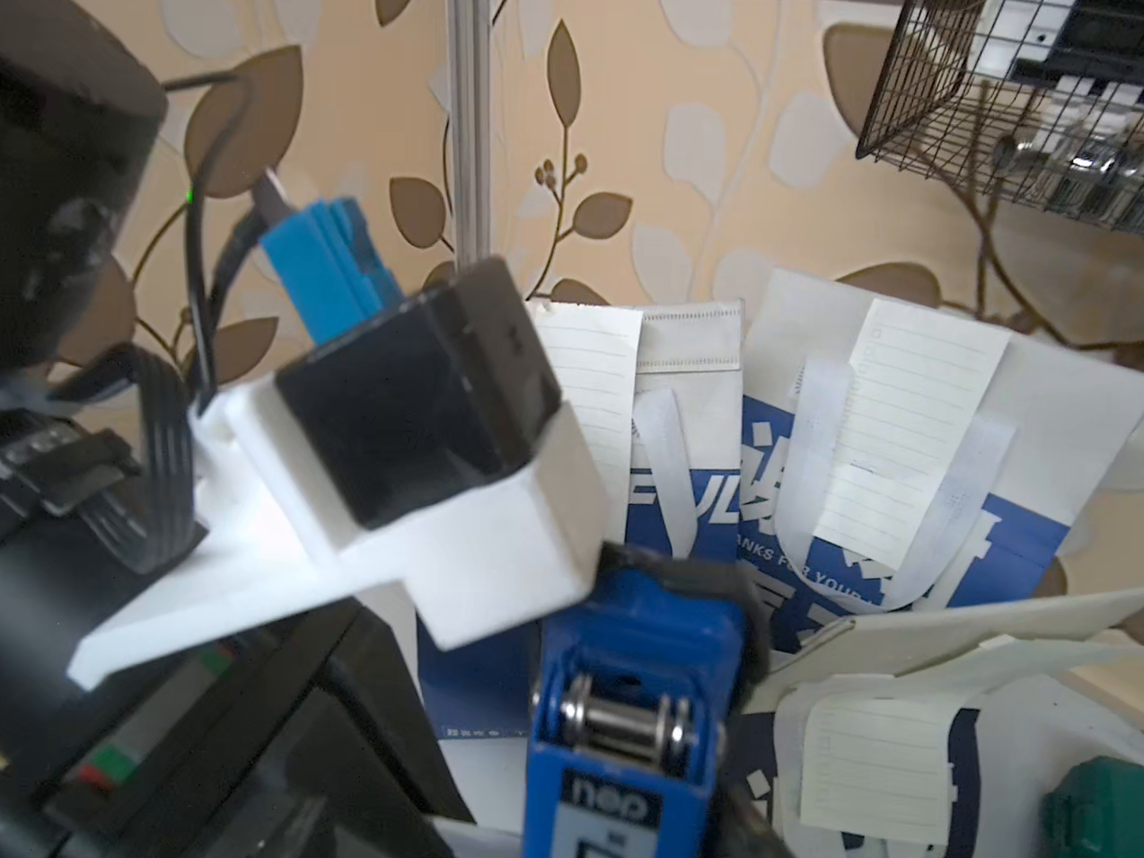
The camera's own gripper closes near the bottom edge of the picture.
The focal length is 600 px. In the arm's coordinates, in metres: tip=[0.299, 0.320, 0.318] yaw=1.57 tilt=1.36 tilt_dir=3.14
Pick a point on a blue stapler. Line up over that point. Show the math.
Blue stapler: at (617, 827)
Spot straight below the gripper: (509, 831)
Gap right in the picture ~ 0.015 m
Gap up in the picture ~ -0.003 m
Picture right, in the arm's axes = (cos(yaw), sin(yaw)) = (cos(1.57), sin(1.57)) = (0.001, 1.000)
Picture up, in the arm's axes = (-sin(yaw), cos(yaw)) = (-1.000, 0.001)
Move = gap right * picture right + gap up * picture up = 0.015 * (0.001, 1.000) + (-0.003) * (-1.000, 0.001) = (0.003, 0.015) m
New position = tip + move = (0.299, 0.320) + (0.003, 0.015) = (0.302, 0.335) m
Distance to move = sqrt(0.003**2 + 0.015**2) = 0.015 m
Lined up before the move (within 0.02 m)? 0.015 < 0.02, so yes
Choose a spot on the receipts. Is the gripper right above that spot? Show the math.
Receipts: at (909, 425)
Spot straight below the gripper: (509, 831)
Gap right in the picture ~ 0.237 m
Gap up in the picture ~ 0.261 m
Picture right, in the arm's axes = (cos(yaw), sin(yaw)) = (cos(1.57), sin(1.57)) = (0.001, 1.000)
Picture up, in the arm's axes = (-sin(yaw), cos(yaw)) = (-1.000, 0.001)
Move = gap right * picture right + gap up * picture up = 0.237 * (0.001, 1.000) + 0.261 * (-1.000, 0.001) = (-0.261, 0.237) m
New position = tip + move = (0.299, 0.320) + (-0.261, 0.237) = (0.038, 0.557) m
Distance to move = sqrt((-0.261)**2 + 0.237**2) = 0.353 m
Lined up (within 0.02 m)? 0.353 >= 0.02, so no
